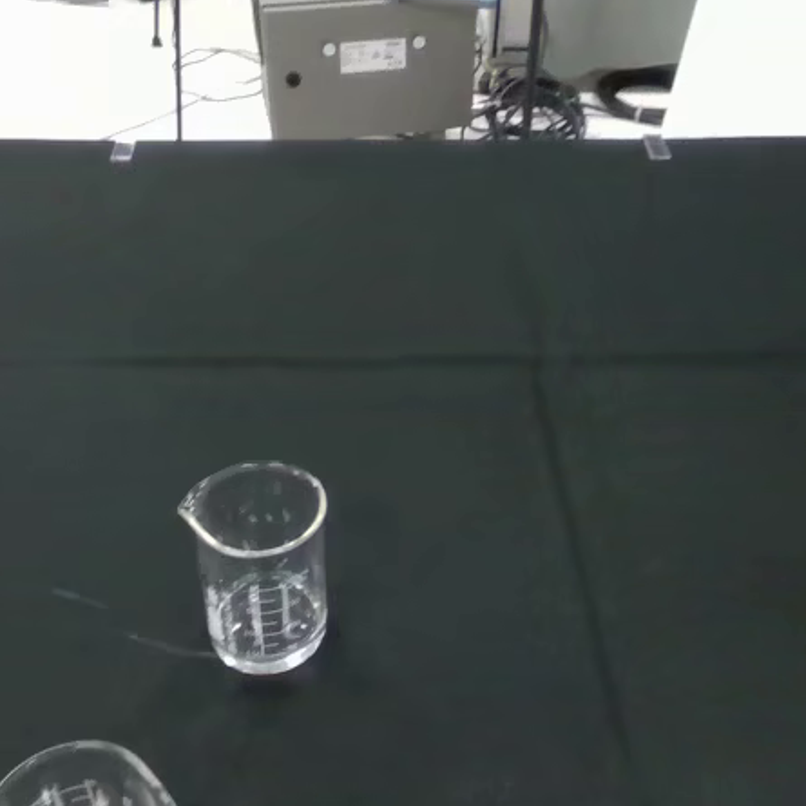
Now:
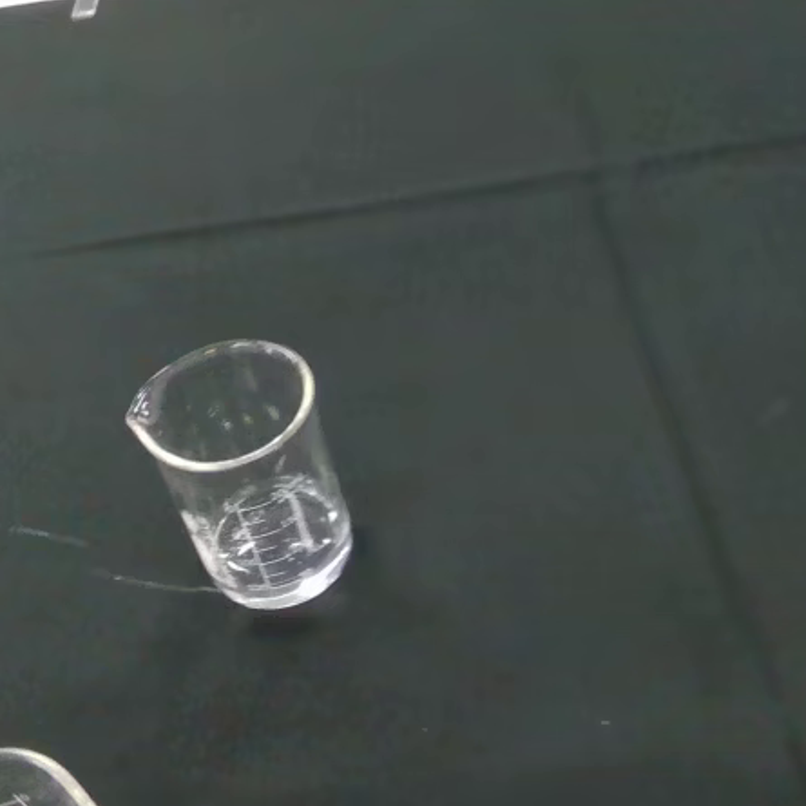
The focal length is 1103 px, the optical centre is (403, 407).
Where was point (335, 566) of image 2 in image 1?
[313, 644]
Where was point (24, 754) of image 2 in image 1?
[109, 745]
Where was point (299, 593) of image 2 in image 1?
[284, 663]
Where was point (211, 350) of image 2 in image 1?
[248, 465]
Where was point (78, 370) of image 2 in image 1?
[104, 465]
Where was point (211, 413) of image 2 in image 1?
[242, 513]
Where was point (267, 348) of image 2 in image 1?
[294, 471]
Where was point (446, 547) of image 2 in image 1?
[400, 640]
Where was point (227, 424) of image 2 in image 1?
[254, 523]
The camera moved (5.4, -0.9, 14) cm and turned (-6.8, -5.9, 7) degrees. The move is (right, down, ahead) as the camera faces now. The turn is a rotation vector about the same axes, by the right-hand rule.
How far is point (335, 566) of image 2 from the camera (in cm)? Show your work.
Match in image 1: (313, 644)
Lens distortion: small
With the camera's turn undone = (313, 644) rotated by (6.8, 5.9, -7) degrees = (448, 512)
Shift in x = 448 - 335 = 113 px
Pixels from centre = 448 - 403 = 45 px
Depth = (focal length * move right - pixels from centre * move ahead) / shift = (1103 * 5.4 - 45 * 14) / 113 = (5956.2 - 630) / 113 = 5326.2 / 113 = 47.1 cm
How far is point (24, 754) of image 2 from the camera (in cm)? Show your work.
Match in image 1: (109, 745)
Lens distortion: small
With the camera's turn undone = (109, 745) rotated by (6.8, 5.9, -7) degrees = (268, 626)
Shift in x = 268 - 24 = 244 px
Pixels from centre = 268 - 403 = -135 px
Depth = (focal length * move right - pixels from centre * move ahead) / shift = (1103 * 5.4 - (-135) * 14) / 244 = (5956.2 - (-1890)) / 244 = 7846.2 / 244 = 32.2 cm
